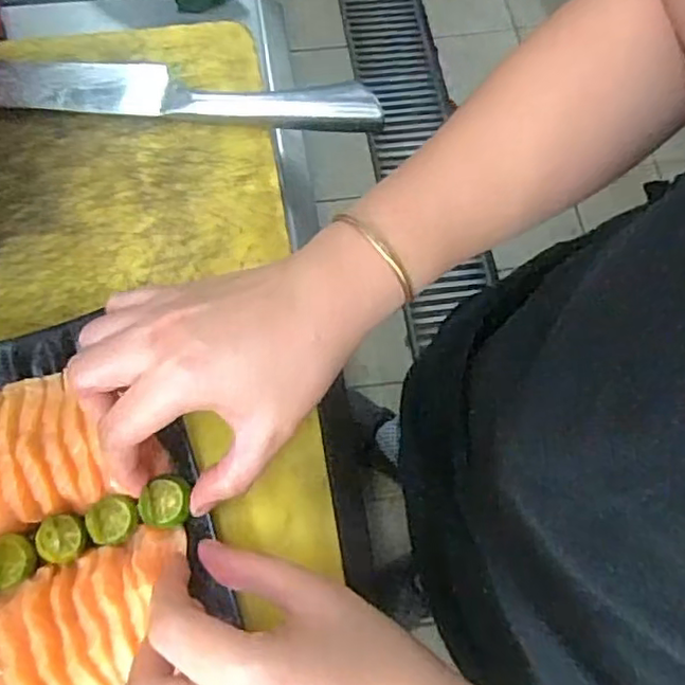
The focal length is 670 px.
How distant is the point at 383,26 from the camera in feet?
5.011

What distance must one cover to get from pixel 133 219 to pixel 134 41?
0.447ft

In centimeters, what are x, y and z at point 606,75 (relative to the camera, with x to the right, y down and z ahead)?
(10.9, -11.2, 28.1)

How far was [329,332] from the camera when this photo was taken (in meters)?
0.285

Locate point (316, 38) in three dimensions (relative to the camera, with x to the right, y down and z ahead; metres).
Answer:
(-0.062, -0.698, 1.474)

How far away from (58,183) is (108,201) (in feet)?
0.112

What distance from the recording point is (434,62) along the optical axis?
1499 mm

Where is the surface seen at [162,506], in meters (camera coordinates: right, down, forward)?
(-0.084, 0.075, 0.311)

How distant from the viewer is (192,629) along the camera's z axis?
0.815 ft

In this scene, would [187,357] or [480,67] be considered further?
[480,67]

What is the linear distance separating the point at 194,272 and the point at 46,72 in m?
0.174

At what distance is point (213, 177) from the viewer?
40.1cm

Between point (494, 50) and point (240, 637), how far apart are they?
5.059 ft

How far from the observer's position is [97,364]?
0.279 m

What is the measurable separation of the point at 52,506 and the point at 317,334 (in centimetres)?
15.0

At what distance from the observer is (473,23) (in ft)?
5.061

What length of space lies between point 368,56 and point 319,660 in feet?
4.826

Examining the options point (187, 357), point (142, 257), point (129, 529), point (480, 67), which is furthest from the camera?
point (480, 67)

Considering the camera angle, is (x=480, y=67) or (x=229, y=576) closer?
(x=229, y=576)

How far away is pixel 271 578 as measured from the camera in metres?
0.283

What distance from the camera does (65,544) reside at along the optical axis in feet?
1.000

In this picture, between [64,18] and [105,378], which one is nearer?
[105,378]

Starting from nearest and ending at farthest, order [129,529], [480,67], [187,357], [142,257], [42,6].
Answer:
[187,357], [129,529], [142,257], [42,6], [480,67]
